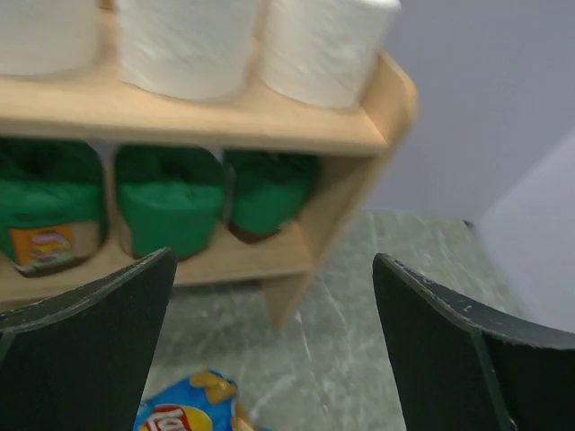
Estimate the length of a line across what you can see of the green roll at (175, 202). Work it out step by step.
True size ~ 10.5 cm
Edge pixels: (117, 199), (222, 205)
Size in the image = sqrt((222 - 117)**2 + (205 - 199)**2) = 105 px
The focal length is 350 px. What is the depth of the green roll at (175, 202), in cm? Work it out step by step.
Distance = focal length * true size / size in the image = 350 * 10.5 / 105 = 35.0 cm
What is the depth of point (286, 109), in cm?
32.6
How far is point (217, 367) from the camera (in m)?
0.571
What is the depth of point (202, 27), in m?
0.245
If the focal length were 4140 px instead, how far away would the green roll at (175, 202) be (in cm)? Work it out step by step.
Distance = focal length * true size / size in the image = 4140 * 10.5 / 105 = 414.0 cm
